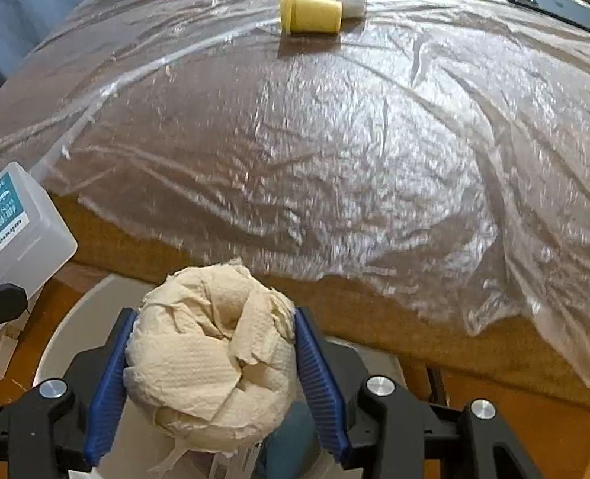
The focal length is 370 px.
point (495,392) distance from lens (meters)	0.131
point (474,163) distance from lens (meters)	0.170
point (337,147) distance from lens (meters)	0.181
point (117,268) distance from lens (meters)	0.162
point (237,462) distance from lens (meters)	0.333
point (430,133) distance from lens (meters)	0.180
